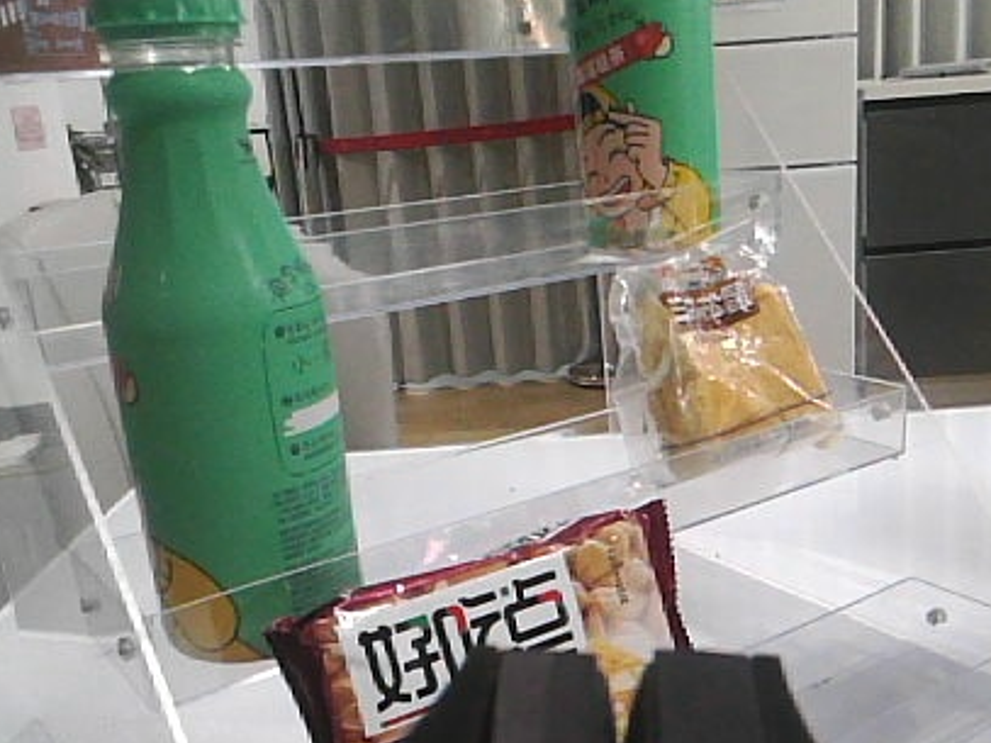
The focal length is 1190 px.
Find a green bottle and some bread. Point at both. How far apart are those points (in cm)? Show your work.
Green bottle: pixel (222, 352), depth ≈ 34.9 cm
Bread: pixel (726, 354), depth ≈ 50.6 cm
Gap in the image plane ≈ 16.1 cm
Depth gap = 50.6 - 34.9 = 15.7 cm
Straight-line distance = √(gap in the image plane² + depth gap²) = √(16.1² + 15.7²) = 22.5 cm
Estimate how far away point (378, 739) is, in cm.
34.8
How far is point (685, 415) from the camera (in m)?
0.498
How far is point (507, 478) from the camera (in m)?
0.858
